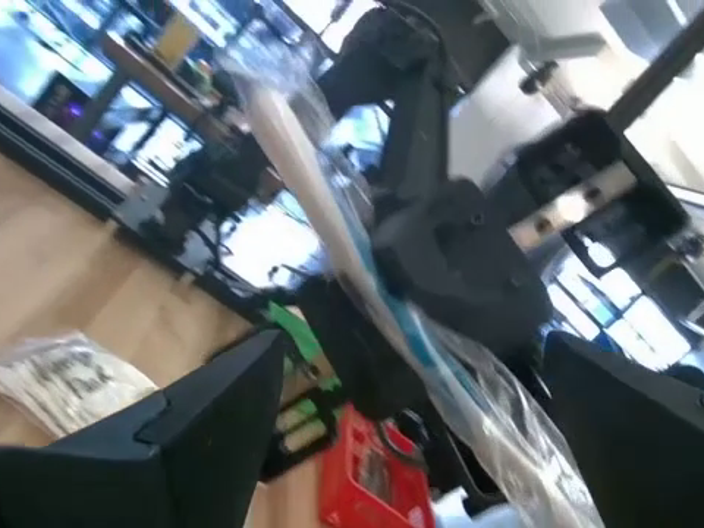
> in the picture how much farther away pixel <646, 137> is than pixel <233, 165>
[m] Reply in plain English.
Relative to the camera, pixel <646, 137> is deeper than pixel <233, 165> by 3.09 metres.
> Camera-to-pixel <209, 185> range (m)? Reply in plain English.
Pixel <209, 185> sits 0.60 metres from the camera.
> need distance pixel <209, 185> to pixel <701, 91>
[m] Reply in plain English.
From pixel <209, 185> to pixel <701, 91> it is 3.59 metres.
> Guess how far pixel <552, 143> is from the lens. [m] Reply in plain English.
Seen from the camera, pixel <552, 143> lies at a depth of 0.17 metres.
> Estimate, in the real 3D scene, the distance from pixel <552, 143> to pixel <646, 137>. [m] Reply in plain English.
The 3D distance between pixel <552, 143> and pixel <646, 137> comes to 4.30 metres.
